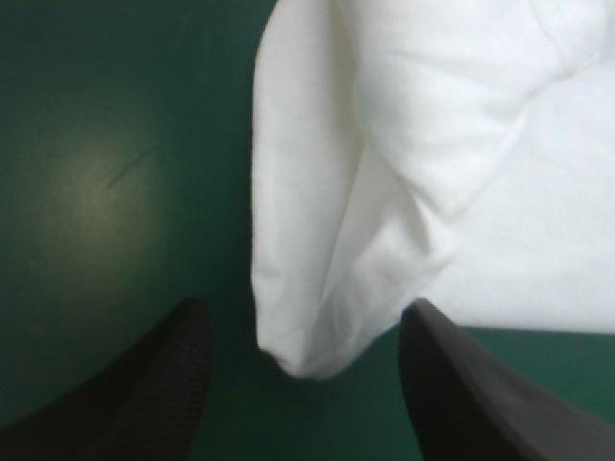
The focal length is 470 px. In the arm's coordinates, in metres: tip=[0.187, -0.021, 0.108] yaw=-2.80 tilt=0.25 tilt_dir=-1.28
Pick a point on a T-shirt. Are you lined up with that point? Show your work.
T-shirt: pixel (433, 144)
Where the gripper would land: (309, 331)
Error right in the picture ≈ 0.025 m
Error up in the picture ≈ 0.045 m
Picture right, in the arm's axes = (cos(yaw), sin(yaw)) = (cos(-2.80), sin(-2.80)) = (-0.942, -0.335)
Picture up, in the arm's axes = (-sin(yaw), cos(yaw)) = (0.335, -0.942)
Move = error right × picture right + error up × picture up = 0.025 × (-0.942, -0.335) + 0.045 × (0.335, -0.942) = (-0.008, -0.051) m
New position = tip + move = (0.187, -0.021) + (-0.008, -0.051) = (0.179, -0.072) m
Length of the move = √((-0.008)² + (-0.051)²) = 0.052 m
Lined up (within 0.02 m)? 0.052 ≥ 0.02, so no
